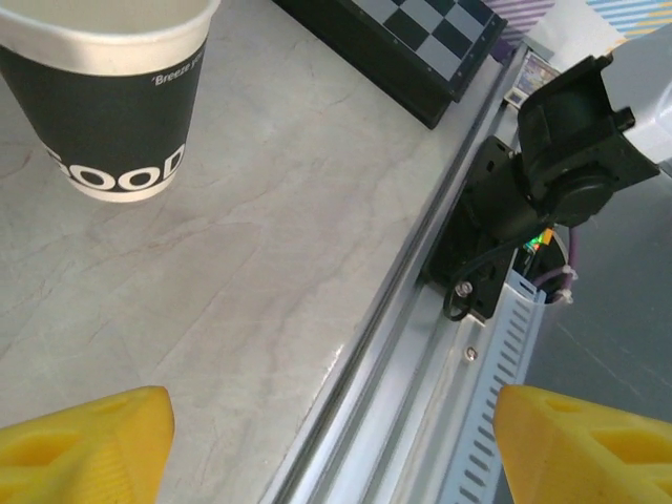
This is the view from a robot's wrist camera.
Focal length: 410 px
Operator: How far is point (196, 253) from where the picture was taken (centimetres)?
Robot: 27.1 cm.
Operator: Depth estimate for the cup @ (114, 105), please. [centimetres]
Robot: 15.4 cm.
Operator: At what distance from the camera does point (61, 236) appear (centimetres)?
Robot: 24.3 cm.
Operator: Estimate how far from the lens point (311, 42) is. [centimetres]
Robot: 38.9 cm.
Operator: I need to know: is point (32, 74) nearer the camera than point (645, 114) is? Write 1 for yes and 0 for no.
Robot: 1
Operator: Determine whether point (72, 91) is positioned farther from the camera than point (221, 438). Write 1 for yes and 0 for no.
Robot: 0
